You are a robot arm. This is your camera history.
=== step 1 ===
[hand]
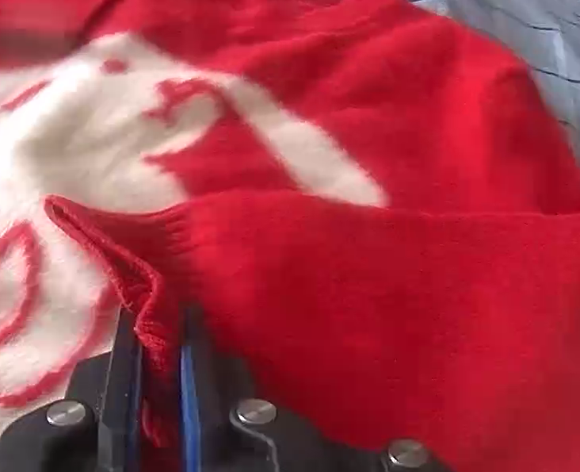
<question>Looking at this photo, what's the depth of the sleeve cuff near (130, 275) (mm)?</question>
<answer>122 millimetres, roughly.</answer>
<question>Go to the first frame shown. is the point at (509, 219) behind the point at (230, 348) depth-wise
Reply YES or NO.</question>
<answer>YES</answer>
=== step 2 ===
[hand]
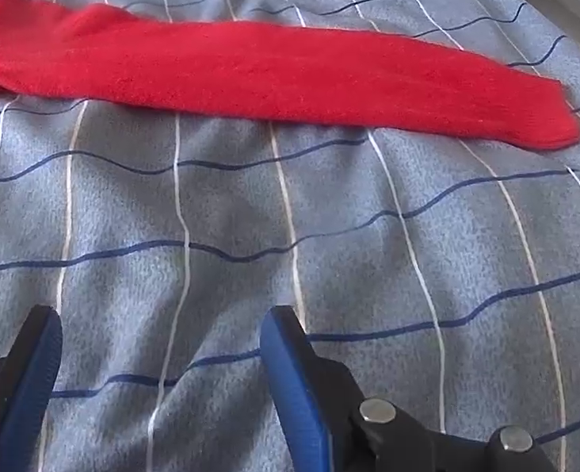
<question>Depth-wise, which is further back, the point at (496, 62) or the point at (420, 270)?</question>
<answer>I think the point at (496, 62).</answer>
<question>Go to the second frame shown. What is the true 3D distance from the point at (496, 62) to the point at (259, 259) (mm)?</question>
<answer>~219 millimetres</answer>
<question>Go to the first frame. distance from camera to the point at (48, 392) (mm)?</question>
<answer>About 112 millimetres from the camera.</answer>
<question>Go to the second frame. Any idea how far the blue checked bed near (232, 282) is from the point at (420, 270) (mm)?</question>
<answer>About 72 millimetres, straight-line.</answer>
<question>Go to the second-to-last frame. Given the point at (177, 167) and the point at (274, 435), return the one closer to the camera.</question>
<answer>Going with the point at (274, 435).</answer>
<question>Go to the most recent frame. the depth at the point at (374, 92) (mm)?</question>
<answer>It's roughly 250 millimetres from the lens.</answer>
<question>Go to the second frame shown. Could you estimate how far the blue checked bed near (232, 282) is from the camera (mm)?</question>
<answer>177 millimetres, roughly.</answer>
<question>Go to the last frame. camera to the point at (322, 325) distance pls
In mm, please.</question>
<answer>The point at (322, 325) sits about 165 millimetres away.</answer>
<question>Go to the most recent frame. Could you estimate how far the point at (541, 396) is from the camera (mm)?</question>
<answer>I'd estimate 151 millimetres.</answer>
